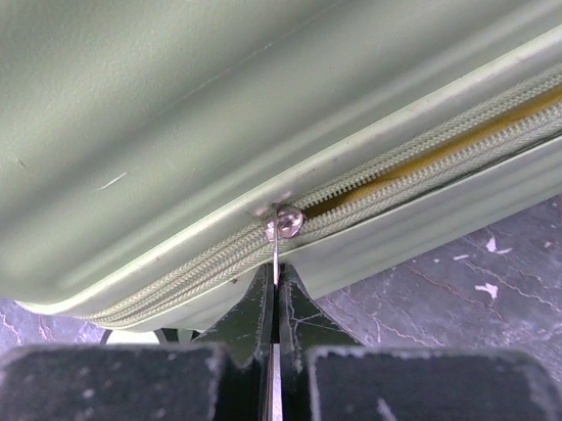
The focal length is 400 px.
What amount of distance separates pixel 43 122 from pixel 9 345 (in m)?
0.357

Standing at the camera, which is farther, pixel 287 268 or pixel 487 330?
pixel 487 330

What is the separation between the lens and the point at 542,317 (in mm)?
198

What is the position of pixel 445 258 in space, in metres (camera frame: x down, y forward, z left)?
(0.027, 0.227, -0.094)

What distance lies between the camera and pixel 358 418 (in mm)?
30

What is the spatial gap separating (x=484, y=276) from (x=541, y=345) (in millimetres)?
42

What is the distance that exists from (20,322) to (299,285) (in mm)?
359

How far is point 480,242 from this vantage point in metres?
0.222

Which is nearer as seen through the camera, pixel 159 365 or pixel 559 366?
pixel 159 365

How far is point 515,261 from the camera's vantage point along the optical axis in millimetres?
212

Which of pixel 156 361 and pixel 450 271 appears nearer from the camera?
pixel 156 361

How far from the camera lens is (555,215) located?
0.690 ft

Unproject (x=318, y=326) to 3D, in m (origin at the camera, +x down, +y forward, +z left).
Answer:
(0.026, 0.087, -0.008)

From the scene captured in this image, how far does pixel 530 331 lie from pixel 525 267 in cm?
3.3

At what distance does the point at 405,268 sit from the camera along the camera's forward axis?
23.5 centimetres

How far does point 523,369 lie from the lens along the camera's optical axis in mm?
33

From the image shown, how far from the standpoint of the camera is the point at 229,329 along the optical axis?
85mm
